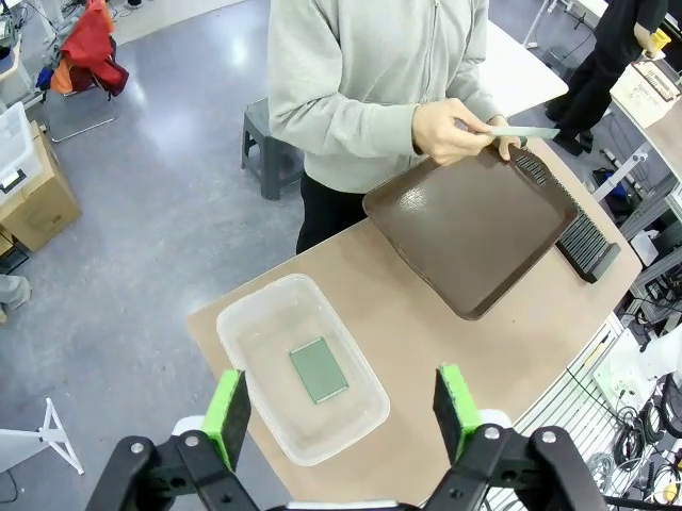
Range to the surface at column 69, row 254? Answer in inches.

Approximately 65.2in

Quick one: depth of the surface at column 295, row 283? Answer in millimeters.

Approximately 740mm

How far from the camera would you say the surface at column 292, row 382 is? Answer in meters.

Approximately 0.739m

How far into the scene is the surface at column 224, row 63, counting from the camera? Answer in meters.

Approximately 2.375m

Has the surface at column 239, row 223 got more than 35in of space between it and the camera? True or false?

True

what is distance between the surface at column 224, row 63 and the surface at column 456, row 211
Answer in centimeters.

Approximately 232.1cm

